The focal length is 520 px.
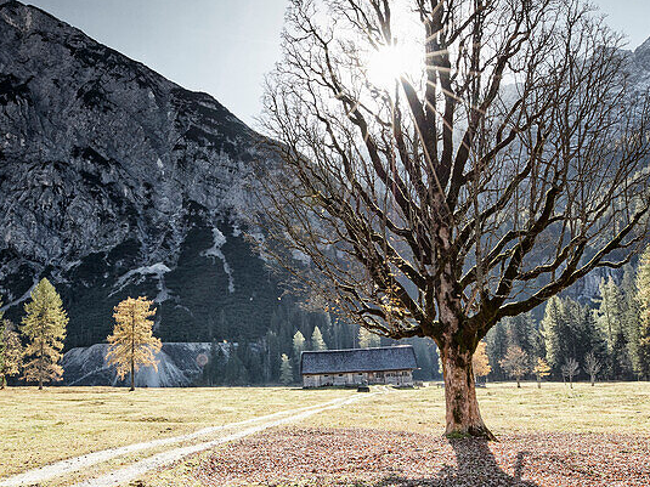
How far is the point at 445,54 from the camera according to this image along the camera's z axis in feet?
61.5

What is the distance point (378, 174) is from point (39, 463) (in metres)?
15.2

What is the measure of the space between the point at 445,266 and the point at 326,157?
5643 millimetres

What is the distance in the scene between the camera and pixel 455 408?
19437mm

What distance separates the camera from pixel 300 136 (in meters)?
19.2

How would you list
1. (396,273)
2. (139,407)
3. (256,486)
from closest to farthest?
(256,486) < (396,273) < (139,407)

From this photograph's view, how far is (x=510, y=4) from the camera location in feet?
60.3

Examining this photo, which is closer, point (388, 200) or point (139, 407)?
point (388, 200)

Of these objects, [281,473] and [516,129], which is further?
[516,129]

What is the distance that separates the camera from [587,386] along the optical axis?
62.8 meters

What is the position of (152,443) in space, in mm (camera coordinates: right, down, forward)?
(-7164, 8240, 20593)

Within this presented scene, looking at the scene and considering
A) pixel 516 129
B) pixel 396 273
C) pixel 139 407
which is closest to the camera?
pixel 516 129

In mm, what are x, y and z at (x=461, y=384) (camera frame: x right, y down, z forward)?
(4740, 5068, 19211)

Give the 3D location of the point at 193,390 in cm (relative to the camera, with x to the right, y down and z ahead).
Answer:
(-1927, 2126, 7339)

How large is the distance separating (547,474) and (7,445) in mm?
19165

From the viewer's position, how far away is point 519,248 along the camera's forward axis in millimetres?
18450

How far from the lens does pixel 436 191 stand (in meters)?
17.7

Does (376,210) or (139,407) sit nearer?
(376,210)

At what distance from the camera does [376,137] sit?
742 inches

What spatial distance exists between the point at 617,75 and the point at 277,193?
12197 millimetres

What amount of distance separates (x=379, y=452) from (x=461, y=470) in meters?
4.01

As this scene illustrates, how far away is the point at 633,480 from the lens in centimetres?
1328

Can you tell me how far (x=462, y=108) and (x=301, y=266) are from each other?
8.15 metres
